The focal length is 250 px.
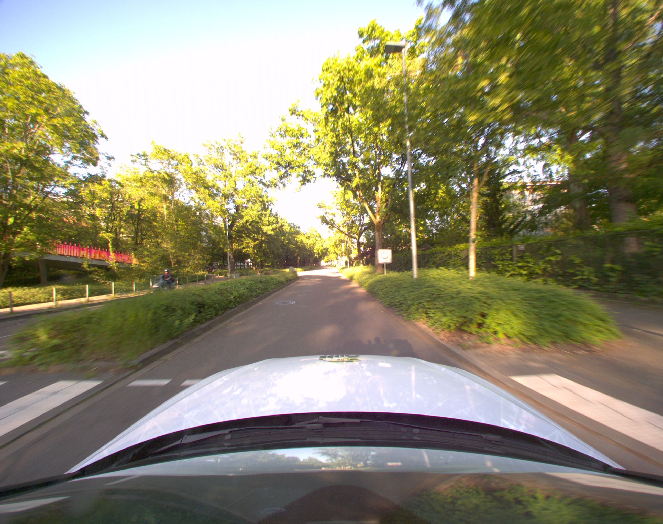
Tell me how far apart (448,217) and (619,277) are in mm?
19098

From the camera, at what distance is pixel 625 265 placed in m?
7.75

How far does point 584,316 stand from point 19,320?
1690cm

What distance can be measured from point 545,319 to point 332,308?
5.60 metres

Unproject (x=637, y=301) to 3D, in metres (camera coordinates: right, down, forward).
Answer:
(7.30, 0.97, 6.01)

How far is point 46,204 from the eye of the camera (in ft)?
52.1

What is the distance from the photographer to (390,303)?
7.89 m

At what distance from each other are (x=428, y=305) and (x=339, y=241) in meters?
53.0

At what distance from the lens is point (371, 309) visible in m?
8.33

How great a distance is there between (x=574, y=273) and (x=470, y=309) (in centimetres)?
577

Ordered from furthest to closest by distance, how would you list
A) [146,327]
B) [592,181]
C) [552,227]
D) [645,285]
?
[552,227]
[592,181]
[645,285]
[146,327]

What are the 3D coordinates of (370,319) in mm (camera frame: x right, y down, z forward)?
(934, 1593, 6793)

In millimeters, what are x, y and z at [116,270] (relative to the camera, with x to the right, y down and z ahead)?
(-19238, 838, 21739)

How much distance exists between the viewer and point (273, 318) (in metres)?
7.06

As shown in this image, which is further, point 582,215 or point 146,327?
point 582,215

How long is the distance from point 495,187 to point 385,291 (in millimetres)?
4352

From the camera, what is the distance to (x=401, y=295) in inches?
278

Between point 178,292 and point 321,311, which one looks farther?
point 321,311

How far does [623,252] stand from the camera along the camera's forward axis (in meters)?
6.62

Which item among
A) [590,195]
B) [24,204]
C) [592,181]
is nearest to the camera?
[592,181]

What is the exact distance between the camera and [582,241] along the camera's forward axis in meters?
7.51

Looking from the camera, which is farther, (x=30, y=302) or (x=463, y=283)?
(x=30, y=302)

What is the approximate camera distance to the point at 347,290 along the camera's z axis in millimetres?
14065
